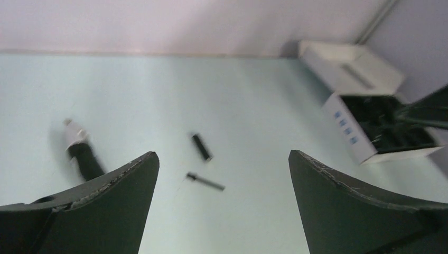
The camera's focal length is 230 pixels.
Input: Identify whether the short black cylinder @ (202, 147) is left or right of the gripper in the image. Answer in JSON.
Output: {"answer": "left"}
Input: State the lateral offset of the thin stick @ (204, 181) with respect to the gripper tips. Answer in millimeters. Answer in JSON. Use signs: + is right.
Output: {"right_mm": -41}
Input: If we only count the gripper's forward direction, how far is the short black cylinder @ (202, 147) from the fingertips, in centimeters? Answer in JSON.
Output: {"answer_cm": 20.5}
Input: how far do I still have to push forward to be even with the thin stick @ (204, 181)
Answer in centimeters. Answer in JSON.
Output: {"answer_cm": 13.3}
